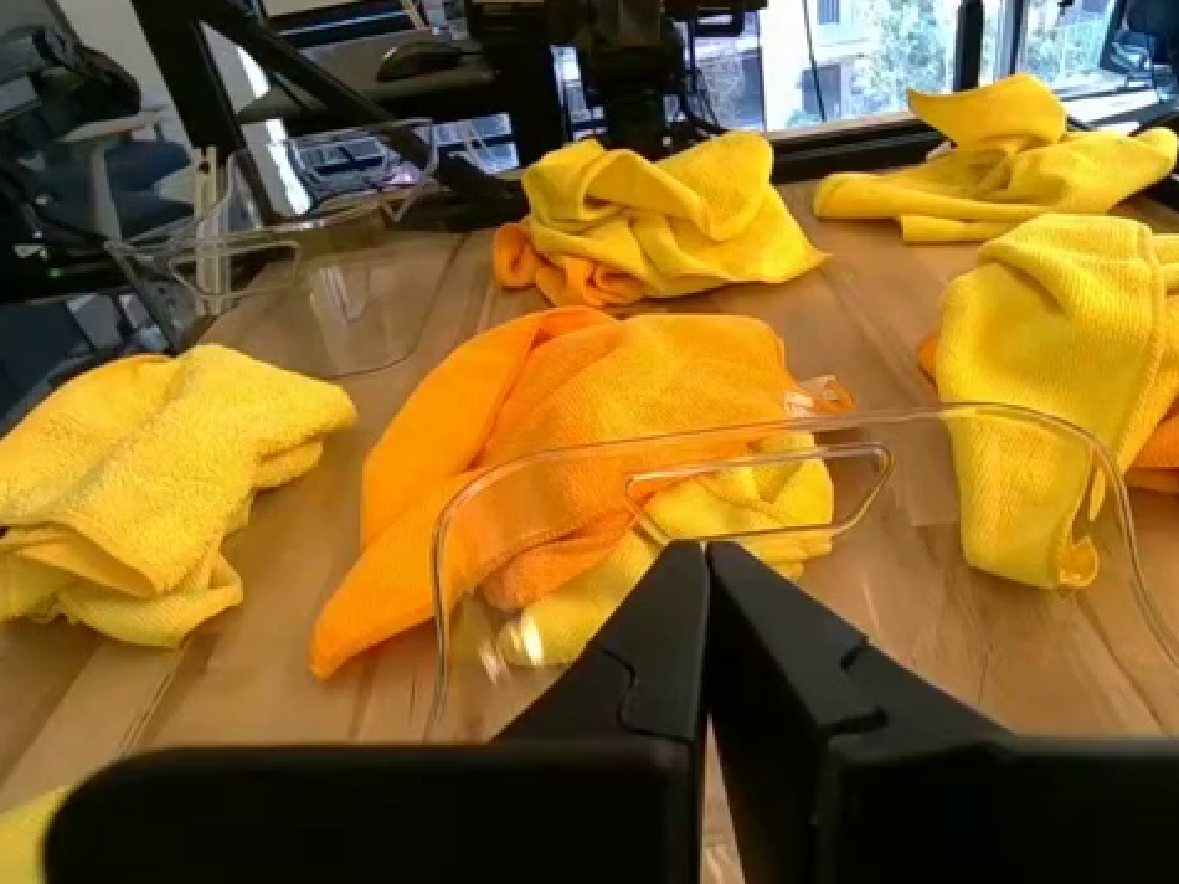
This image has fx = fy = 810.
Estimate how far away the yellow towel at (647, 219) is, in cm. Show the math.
Real size ~ 21.2 cm
Edge pixels: (505, 227), (788, 212)
Size in pixels = sqrt((788 - 505)**2 + (227 - 212)**2) = 283 px
Distance from the camera = focal length * real size / size in pixels = 810 * 21.2 / 283 = 60.7 cm
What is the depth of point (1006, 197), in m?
0.562
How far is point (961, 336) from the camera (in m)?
0.326
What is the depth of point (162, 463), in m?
0.347
